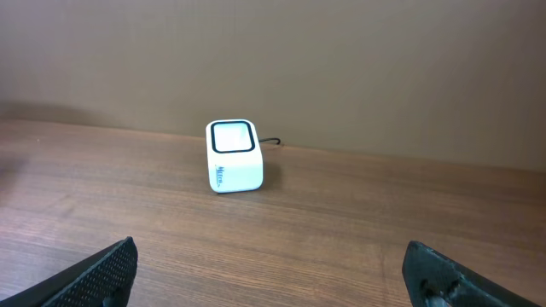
Can you tell how far point column 383, row 93 is from the camera, in cm? Just the number. 56.5
Range to point column 97, row 168, in cm? Just the number. 53.8
Any idea how far point column 323, row 193 is from point column 435, row 43, in cm? Just the number. 34.7
How far back from the lens is point column 374, row 177, in cm? Just the number. 52.6
Please report the distance between the lens and point column 435, row 43. (Unit: cm) Just the number. 50.9
